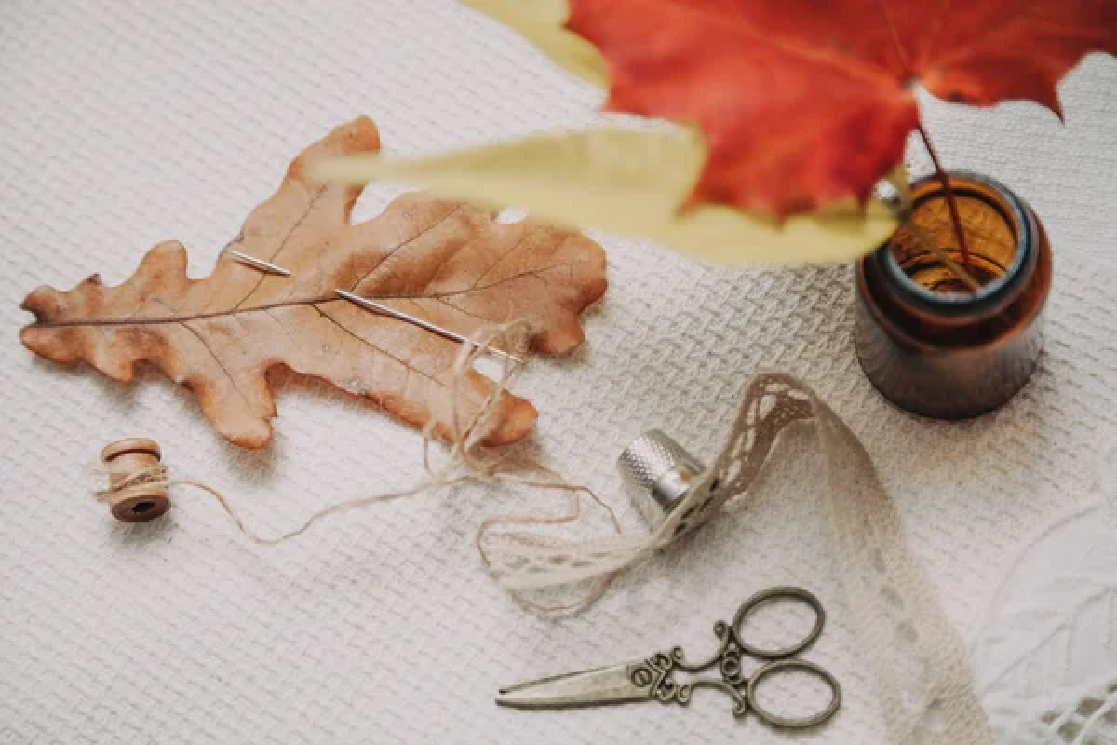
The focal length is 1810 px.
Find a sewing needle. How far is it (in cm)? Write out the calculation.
Location: (421, 323)
Endpoints: (336, 291), (522, 362)
Apparent size = √((522 − 336)² + (362 − 291)²) = 199 px
True size ≈ 5.6 cm
Distance = focal length × true size / apparent size = 1810 × 5.6 / 199 = 50.9 cm
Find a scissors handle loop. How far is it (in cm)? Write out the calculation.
Location: (794, 719)
Endpoints: (745, 690), (840, 697)
Apparent size = √((840 − 745)² + (697 − 690)²) = 95 px
True size ≈ 2.6 cm
Distance = focal length × true size / apparent size = 1810 × 2.6 / 95 = 49.5 cm
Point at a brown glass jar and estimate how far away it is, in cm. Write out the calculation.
Location: (948, 315)
Endpoints: (918, 412), (995, 181)
Apparent size = √((995 − 918)² + (412 − 181)²) = 243 px
True size ≈ 6.1 cm
Distance = focal length × true size / apparent size = 1810 × 6.1 / 243 = 45.4 cm
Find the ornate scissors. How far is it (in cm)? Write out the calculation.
Location: (672, 662)
Endpoints: (497, 699), (829, 673)
Apparent size = √((829 − 497)² + (699 − 673)²) = 333 px
True size ≈ 9.0 cm
Distance = focal length × true size / apparent size = 1810 × 9.0 / 333 = 48.9 cm
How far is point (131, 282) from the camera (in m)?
0.521
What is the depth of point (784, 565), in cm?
50.3
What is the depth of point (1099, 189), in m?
0.516
